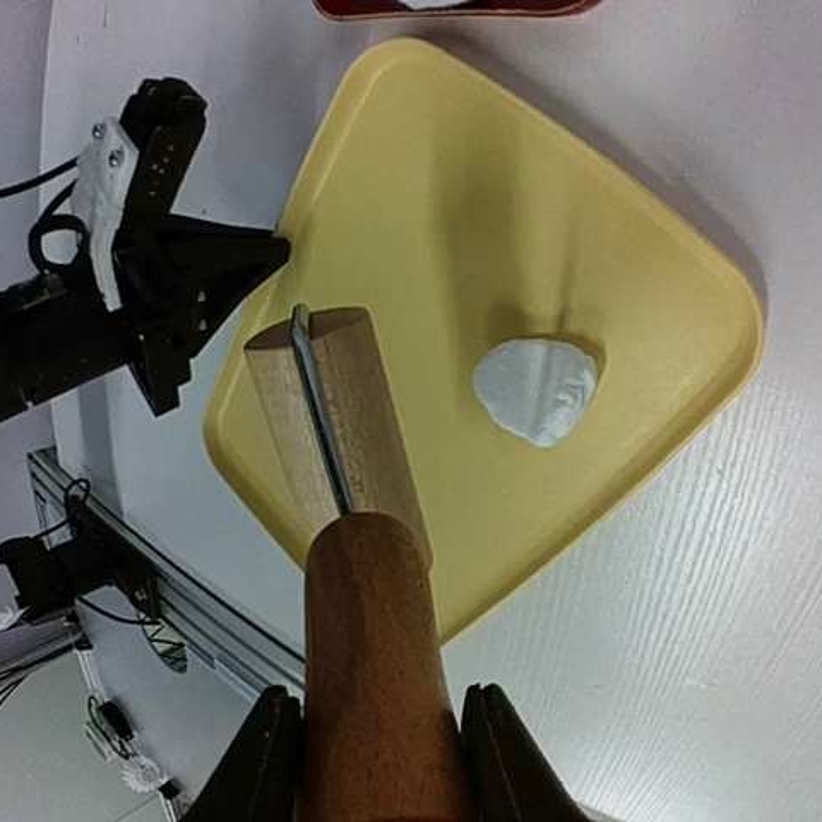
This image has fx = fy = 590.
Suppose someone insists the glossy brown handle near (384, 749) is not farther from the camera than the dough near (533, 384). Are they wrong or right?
right
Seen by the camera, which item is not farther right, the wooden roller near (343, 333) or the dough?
the wooden roller
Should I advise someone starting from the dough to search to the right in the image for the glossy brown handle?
no
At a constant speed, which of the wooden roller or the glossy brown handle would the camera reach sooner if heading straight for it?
the glossy brown handle
